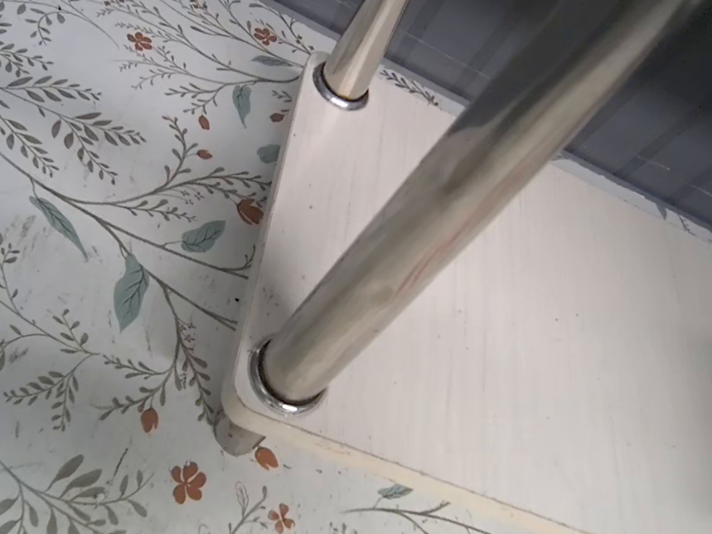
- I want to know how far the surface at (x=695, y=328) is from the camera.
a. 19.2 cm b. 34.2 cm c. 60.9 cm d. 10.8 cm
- b
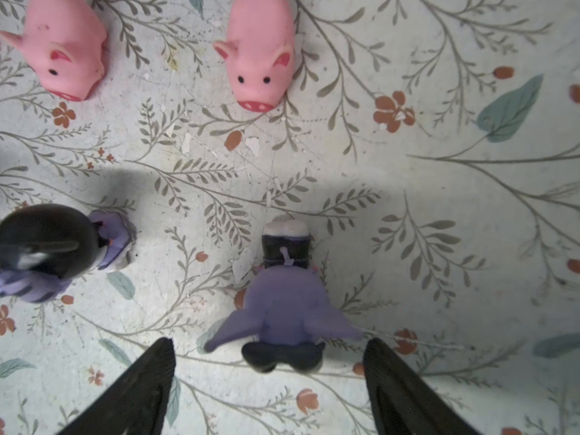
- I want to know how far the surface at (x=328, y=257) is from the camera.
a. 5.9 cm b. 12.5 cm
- b
